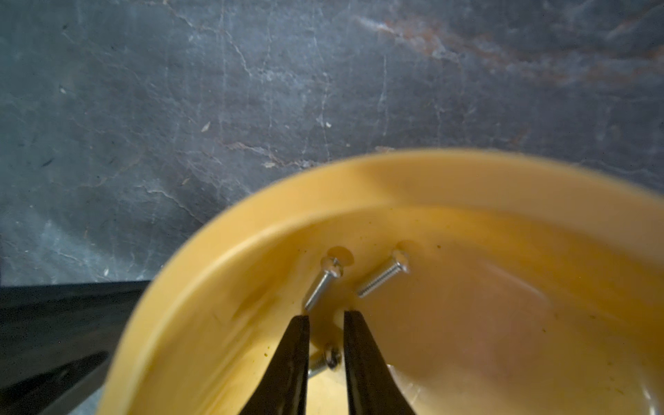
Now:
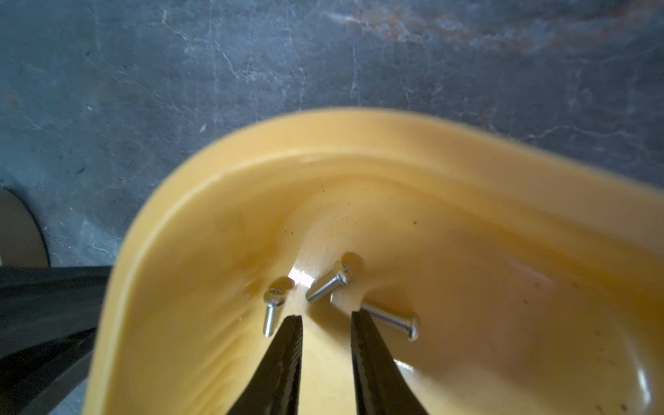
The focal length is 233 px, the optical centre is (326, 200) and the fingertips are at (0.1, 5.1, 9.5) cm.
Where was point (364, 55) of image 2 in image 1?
[395, 68]
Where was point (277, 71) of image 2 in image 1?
[297, 74]
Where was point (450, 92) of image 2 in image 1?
[483, 115]
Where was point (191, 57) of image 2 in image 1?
[196, 47]
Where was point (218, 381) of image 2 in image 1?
[213, 412]
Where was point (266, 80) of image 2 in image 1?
[284, 82]
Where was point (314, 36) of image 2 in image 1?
[342, 41]
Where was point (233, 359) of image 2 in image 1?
[228, 389]
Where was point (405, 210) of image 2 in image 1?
[431, 233]
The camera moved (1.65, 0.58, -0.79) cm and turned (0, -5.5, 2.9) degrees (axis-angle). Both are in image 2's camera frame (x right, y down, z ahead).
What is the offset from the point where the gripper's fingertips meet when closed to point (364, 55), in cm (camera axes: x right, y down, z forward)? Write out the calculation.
Match in image 1: (395, 68)
Lens distortion: small
Corrected for the turn = (395, 68) rotated by (0, 5.5, -2.9) degrees = (413, 60)
Shift in x = 413 - 364 = 49 px
Pixels from centre = 413 - 326 = 87 px
Depth = (focal length * move right - pixels from centre * move ahead) / shift = (233 * 1.65 - 87 * (-0.79)) / 49 = (384.45 - (-68.73)) / 49 = 453.18 / 49 = 9.2 cm
Right of the camera: about 1.5 cm
Down from the camera: about -5.4 cm
Offset = (right, down, depth) - fingertips = (1.5, -5.4, 9.2) - (0.1, 5.1, 9.5) = (1.4, -10.5, -0.3) cm
If I closed now, would that point be between the fingertips? no
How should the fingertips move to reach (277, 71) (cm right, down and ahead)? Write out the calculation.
Match in image 1: (297, 74)
Lens distortion: small
Corrected for the turn = (297, 74) rotated by (0, 5.5, -2.9) degrees = (313, 76)
Shift in x = 313 - 277 = 36 px
Pixels from centre = 313 - 326 = -13 px
Depth = (focal length * move right - pixels from centre * move ahead) / shift = (233 * 1.65 - (-13) * (-0.79)) / 36 = (384.45 - 10.27) / 36 = 374.18 / 36 = 10.4 cm
Right of the camera: about -2.2 cm
Down from the camera: about -5.4 cm
Offset = (right, down, depth) - fingertips = (-2.2, -5.4, 10.4) - (0.1, 5.1, 9.5) = (-2.3, -10.5, 0.9) cm
If I closed now, would that point be between the fingertips? no
